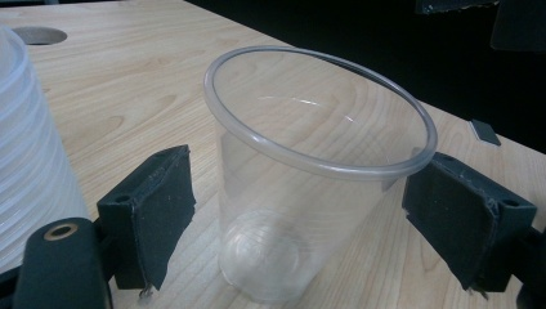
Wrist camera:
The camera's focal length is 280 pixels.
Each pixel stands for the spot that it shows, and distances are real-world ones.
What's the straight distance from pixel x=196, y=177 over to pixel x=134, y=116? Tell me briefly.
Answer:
The straight-line distance between pixel x=196, y=177 and pixel x=134, y=116 is 78 mm.
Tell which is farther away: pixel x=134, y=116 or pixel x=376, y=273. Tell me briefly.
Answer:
For pixel x=134, y=116 versus pixel x=376, y=273, the deeper object is pixel x=134, y=116.
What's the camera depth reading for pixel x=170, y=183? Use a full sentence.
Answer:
As far as I can tell, pixel x=170, y=183 is 82 mm from the camera.
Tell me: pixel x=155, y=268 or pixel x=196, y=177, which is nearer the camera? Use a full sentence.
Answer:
Pixel x=155, y=268 and pixel x=196, y=177 differ in depth, and the closer of them is pixel x=155, y=268.
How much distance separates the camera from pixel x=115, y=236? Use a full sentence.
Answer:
Seen from the camera, pixel x=115, y=236 lies at a depth of 66 mm.
